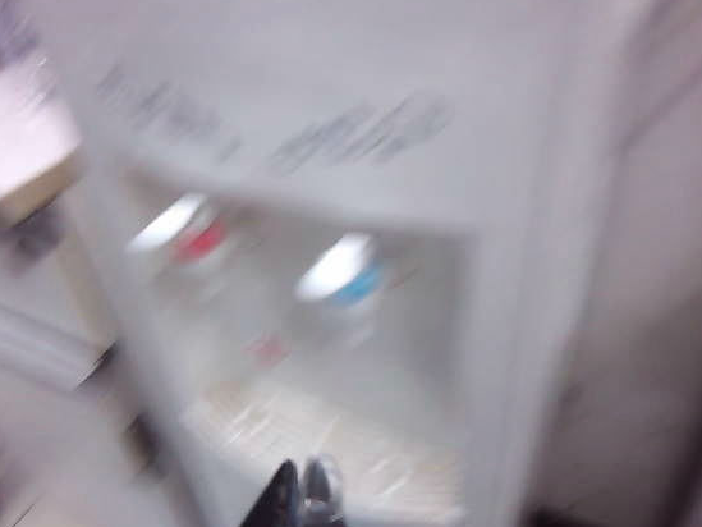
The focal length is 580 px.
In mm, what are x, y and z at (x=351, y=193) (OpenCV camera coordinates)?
(0, -32, 269)

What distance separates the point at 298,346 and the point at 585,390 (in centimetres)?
40.3

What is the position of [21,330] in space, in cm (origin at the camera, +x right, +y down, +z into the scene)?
(-34.5, 7.0, 61.4)

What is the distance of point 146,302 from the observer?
0.43m

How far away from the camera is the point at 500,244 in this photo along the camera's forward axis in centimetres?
25.3

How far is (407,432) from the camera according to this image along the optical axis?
43.9cm

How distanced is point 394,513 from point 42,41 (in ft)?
1.21

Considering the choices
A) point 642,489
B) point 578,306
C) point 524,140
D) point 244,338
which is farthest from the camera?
point 642,489

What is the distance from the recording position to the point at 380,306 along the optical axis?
362 mm

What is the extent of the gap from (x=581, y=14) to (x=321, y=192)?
0.13 m

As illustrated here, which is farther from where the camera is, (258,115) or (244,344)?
(244,344)

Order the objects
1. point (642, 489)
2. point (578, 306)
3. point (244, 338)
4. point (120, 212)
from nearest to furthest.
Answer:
1. point (120, 212)
2. point (244, 338)
3. point (578, 306)
4. point (642, 489)

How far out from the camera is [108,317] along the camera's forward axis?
569mm

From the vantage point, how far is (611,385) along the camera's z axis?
658 millimetres

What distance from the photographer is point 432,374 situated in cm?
37.8

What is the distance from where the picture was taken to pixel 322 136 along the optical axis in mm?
257

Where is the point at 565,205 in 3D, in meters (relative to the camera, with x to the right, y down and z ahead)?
(0.086, -0.023, 0.233)

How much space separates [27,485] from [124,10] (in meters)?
1.03

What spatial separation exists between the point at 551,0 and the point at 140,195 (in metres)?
0.26

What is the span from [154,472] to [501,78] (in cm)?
63.7

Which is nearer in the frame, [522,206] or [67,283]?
[522,206]

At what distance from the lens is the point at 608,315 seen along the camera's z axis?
601mm

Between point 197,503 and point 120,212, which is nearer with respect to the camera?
point 120,212
